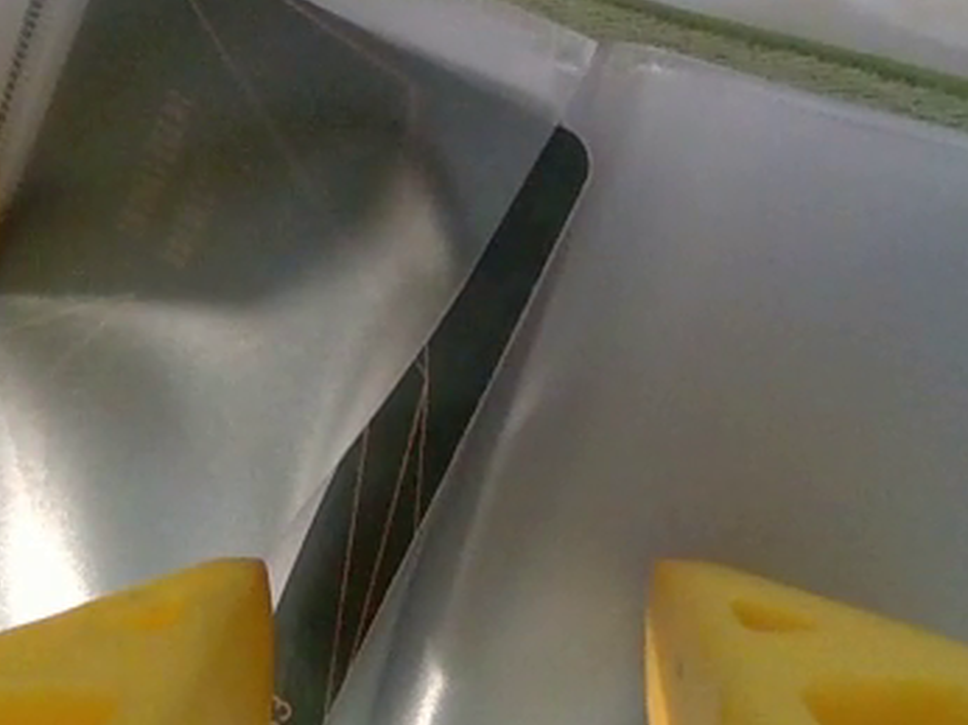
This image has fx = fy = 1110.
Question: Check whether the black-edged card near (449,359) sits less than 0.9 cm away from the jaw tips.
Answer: nope

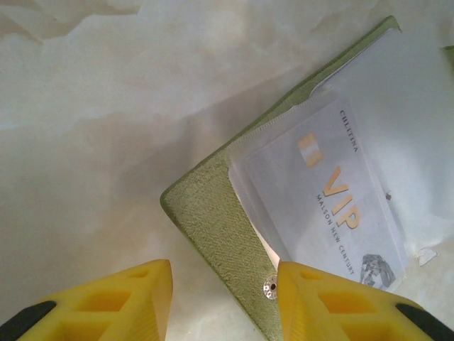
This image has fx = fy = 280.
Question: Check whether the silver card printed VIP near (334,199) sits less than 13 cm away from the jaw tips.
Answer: yep

